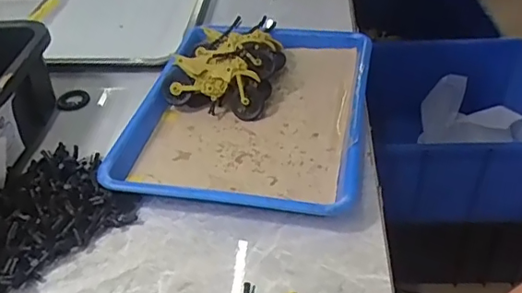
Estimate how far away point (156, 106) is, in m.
0.59
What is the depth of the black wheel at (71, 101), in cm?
66.3
